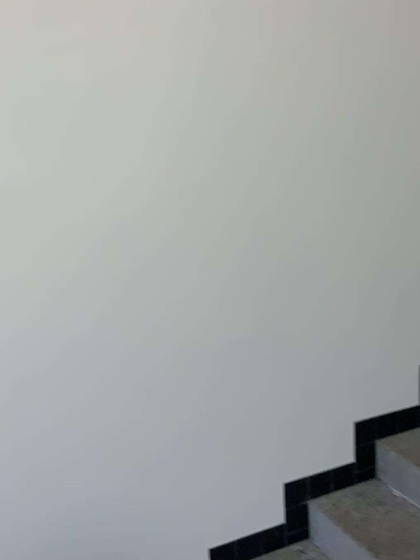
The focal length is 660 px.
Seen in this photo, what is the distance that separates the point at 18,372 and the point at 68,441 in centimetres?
26

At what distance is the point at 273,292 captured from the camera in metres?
2.12

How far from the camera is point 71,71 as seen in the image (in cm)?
173

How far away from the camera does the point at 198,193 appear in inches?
76.7

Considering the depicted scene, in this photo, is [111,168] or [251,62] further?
[251,62]

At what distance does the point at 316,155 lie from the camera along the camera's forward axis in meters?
2.10

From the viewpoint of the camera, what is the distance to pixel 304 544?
230 centimetres

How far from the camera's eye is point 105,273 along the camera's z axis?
187cm

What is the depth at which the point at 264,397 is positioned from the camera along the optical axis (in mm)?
2183

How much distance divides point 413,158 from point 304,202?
17.7 inches

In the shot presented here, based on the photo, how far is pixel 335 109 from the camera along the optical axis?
82.8 inches

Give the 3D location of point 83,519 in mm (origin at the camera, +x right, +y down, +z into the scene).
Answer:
(-384, 727, 1976)

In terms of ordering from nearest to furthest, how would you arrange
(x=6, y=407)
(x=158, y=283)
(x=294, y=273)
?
(x=6, y=407)
(x=158, y=283)
(x=294, y=273)

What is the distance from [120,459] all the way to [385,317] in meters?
1.04

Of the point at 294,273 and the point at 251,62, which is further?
the point at 294,273

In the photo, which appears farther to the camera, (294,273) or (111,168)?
(294,273)

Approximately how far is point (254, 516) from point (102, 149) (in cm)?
133

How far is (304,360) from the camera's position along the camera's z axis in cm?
223

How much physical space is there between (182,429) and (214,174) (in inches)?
31.3

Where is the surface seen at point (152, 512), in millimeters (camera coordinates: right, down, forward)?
(-185, 743, 2079)

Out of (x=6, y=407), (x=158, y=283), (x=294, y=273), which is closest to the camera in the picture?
(x=6, y=407)

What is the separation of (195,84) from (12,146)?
54 centimetres

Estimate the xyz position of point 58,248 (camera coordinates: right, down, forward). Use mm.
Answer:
(-412, -85, 1799)
